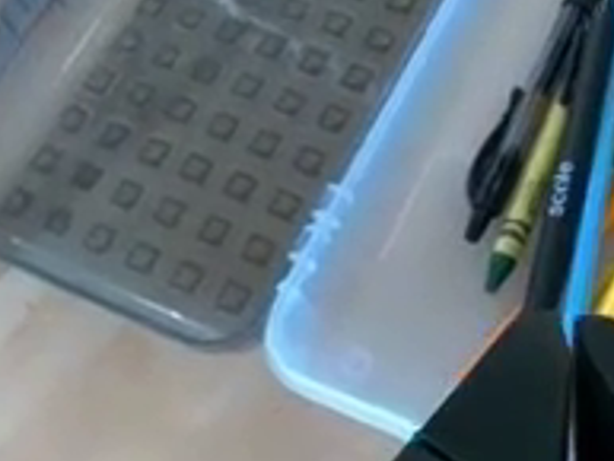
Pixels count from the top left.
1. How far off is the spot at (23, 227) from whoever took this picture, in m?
0.358
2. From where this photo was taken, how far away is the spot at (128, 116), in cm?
36.7
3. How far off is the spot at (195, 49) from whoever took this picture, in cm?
37.3
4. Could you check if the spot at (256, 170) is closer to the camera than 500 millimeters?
yes
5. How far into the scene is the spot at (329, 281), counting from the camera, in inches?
12.4
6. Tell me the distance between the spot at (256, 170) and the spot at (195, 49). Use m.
0.056
